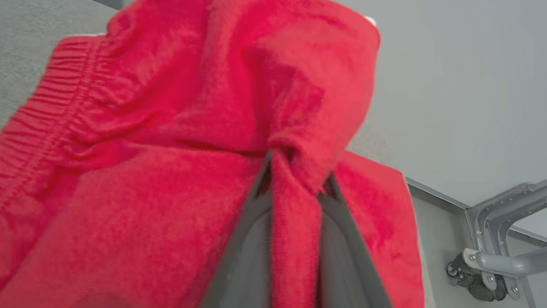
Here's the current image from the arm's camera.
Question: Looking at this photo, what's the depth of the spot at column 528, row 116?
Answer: 55 centimeters

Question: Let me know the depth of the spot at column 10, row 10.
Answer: 19 centimeters

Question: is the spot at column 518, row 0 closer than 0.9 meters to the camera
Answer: yes

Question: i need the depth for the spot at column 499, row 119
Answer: 56 centimeters

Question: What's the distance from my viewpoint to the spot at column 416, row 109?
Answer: 58 centimeters

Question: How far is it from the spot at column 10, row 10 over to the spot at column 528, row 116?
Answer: 77 centimeters

